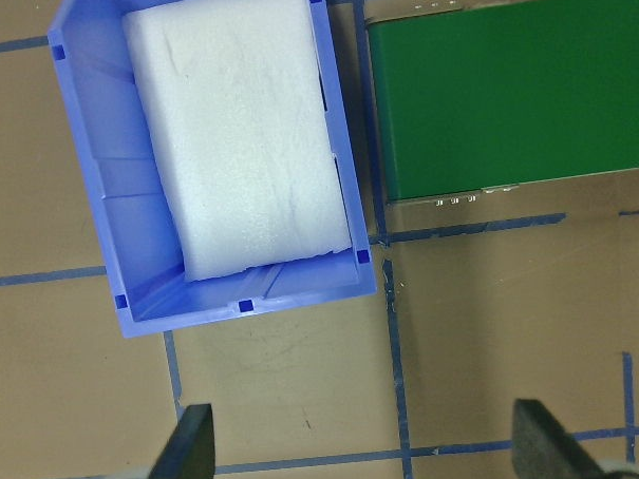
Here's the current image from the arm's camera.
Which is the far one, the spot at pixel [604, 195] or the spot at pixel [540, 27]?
The spot at pixel [604, 195]
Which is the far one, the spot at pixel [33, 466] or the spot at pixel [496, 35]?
The spot at pixel [33, 466]
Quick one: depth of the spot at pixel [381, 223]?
50.1 centimetres
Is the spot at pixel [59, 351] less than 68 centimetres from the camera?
Yes
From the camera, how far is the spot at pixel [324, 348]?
52.2 centimetres
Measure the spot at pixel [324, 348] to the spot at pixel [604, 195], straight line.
32.4 centimetres
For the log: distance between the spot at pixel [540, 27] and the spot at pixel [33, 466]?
68.3 centimetres
